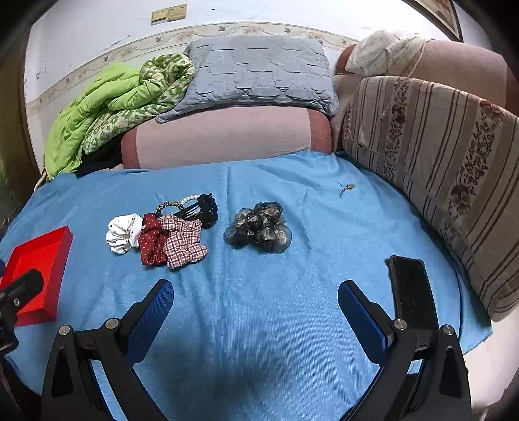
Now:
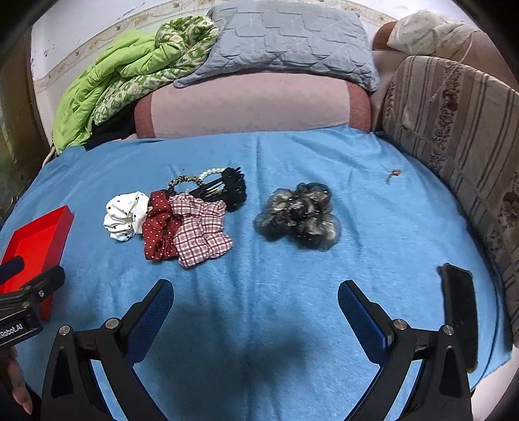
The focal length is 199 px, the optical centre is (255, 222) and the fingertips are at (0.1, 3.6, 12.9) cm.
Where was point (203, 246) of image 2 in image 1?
[185, 252]
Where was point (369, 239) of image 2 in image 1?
[318, 241]
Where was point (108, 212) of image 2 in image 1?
[110, 229]
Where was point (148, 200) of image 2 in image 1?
[142, 220]
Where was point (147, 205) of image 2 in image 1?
[141, 224]
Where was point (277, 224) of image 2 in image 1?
[240, 234]
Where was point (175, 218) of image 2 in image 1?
[163, 233]
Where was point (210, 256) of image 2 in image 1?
[190, 260]
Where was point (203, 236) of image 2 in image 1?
[185, 245]
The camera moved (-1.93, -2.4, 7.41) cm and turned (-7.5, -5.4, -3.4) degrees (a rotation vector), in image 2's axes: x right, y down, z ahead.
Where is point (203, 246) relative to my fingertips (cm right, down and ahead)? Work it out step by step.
Same point in image 1: (185, 252)
Lens distortion: small
Corrected for the turn = (185, 252) rotated by (7.5, 5.4, 3.4) degrees = (205, 222)
Disparity in y = 222 − 246 = -24 px
Pixels from centre = 222 − 222 = 0 px
Depth = (focal length × move down − pixels from centre × move ahead) / disparity = (199 × (-2.4) − 0 × 7.41) / (-24) = (-477.6 − 0) / (-24) = -477.6 / (-24) = 19.9 cm
Right of the camera ≈ -5.4 cm
Down from the camera ≈ 2.4 cm
From the fingertips = (right, down, depth) − fingertips = (-5.4, 2.4, 19.9) − (0.1, 3.6, 12.9) = (-5.5, -1.2, 7.0) cm
Between the fingers? no
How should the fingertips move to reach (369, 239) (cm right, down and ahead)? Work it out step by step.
Same point in image 1: (318, 241)
Lens distortion: too large to triangulate
Estimated depth ≈ 23.7 cm
Right of the camera ≈ 15.4 cm
Down from the camera ≈ 2.2 cm
From the fingertips = (right, down, depth) − fingertips = (15.4, 2.2, 23.7) − (0.1, 3.6, 12.9) = (15.3, -1.4, 10.8) cm
Between the fingers? no
